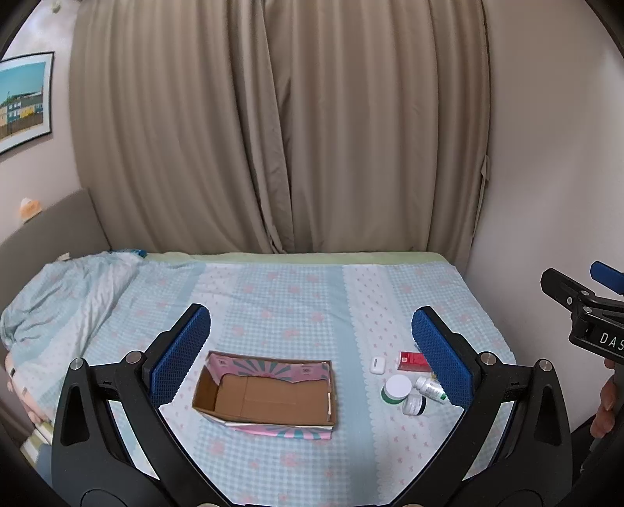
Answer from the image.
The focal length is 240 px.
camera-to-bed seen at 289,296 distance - 90.4 centimetres
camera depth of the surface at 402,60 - 65.7 centimetres
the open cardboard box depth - 53.2 centimetres
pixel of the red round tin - Can't see any red round tin
